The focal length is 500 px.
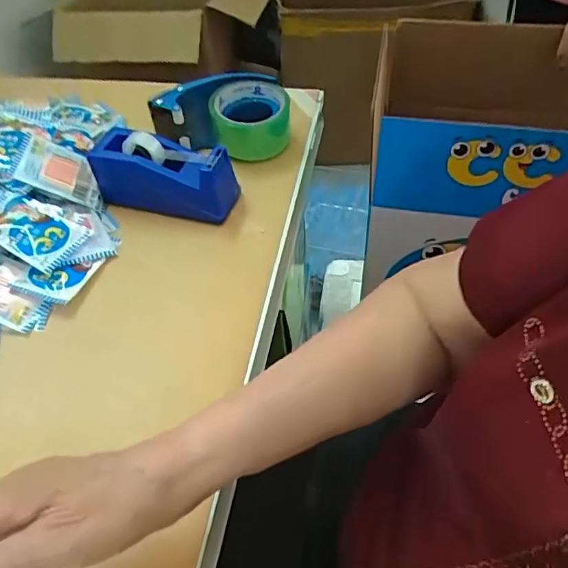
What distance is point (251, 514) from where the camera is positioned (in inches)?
18.55

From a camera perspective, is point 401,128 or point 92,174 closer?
point 401,128

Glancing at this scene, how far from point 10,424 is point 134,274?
0.177m

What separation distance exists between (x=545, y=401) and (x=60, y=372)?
413mm

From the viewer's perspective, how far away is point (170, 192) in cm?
53.0

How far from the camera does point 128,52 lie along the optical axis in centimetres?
130.5

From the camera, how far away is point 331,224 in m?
1.175

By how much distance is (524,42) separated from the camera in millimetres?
541

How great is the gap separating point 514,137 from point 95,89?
559 millimetres

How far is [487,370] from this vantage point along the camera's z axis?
293 millimetres

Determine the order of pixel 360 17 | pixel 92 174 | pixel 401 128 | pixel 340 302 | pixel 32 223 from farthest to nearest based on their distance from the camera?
pixel 360 17
pixel 340 302
pixel 92 174
pixel 32 223
pixel 401 128

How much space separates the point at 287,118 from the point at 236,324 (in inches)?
9.96

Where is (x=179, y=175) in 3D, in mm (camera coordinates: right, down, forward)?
(-107, -112, 511)

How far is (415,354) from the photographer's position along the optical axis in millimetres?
341

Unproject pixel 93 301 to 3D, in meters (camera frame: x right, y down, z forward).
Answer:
(-0.188, 0.017, 0.493)

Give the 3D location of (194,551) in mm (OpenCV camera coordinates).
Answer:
(-67, 201, 374)

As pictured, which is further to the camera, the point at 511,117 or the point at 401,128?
the point at 511,117

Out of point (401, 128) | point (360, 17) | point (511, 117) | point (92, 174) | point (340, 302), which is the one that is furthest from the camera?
point (360, 17)

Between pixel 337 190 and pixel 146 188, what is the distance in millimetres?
772

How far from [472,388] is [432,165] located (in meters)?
0.252

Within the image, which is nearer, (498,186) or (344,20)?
(498,186)

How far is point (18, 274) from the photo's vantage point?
480 millimetres

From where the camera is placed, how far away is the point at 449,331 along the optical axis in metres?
0.339
